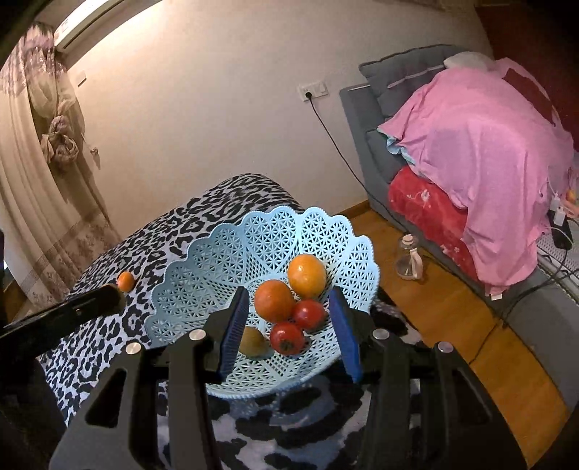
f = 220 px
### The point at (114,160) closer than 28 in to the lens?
No.

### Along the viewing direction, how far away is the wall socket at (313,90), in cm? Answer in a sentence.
Relative to the camera, the wall socket at (313,90) sits at a depth of 112.7 cm.

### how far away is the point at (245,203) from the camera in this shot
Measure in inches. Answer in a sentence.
The point at (245,203) has a depth from the camera of 17.6 in.

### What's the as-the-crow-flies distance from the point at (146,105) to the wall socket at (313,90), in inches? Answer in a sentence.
In the real scene, the point at (146,105) and the wall socket at (313,90) are separated by 39.5 in, point to point.

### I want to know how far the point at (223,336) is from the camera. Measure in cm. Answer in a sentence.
The point at (223,336) is at a depth of 7.9 cm.

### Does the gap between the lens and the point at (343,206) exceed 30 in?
Yes.

